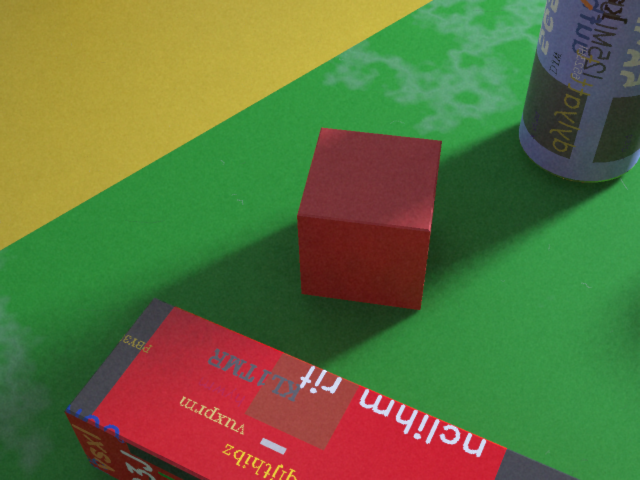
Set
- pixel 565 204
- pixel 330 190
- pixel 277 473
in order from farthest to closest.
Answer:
pixel 565 204, pixel 330 190, pixel 277 473

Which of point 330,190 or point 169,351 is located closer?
point 169,351

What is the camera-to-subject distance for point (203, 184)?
0.37 m

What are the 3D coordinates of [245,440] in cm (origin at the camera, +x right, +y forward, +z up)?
(-2.2, 24.4, -5.8)

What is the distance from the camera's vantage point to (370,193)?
0.972 ft

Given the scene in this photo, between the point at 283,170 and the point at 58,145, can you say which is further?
the point at 58,145

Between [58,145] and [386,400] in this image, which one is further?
[58,145]

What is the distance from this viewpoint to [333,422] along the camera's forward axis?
24.7 cm

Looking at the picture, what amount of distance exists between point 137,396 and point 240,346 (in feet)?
0.12

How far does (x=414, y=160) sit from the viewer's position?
0.31 m

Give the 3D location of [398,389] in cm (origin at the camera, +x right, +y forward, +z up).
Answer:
(2.8, 29.7, -5.3)

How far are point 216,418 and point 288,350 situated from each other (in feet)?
0.21

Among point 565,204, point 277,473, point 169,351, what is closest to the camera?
point 277,473

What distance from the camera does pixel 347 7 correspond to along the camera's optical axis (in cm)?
175.1

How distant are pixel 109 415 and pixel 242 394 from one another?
0.131 feet

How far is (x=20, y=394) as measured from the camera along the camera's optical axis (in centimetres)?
29.8

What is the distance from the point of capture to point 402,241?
0.29 m

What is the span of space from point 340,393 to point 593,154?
0.531 ft

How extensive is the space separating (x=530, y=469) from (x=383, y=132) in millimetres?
190

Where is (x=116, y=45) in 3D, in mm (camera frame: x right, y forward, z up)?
(-408, 1679, 390)

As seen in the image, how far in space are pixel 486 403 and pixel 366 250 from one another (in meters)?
0.07

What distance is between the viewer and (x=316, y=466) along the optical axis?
0.780 feet

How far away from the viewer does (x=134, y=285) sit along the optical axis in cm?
33.0
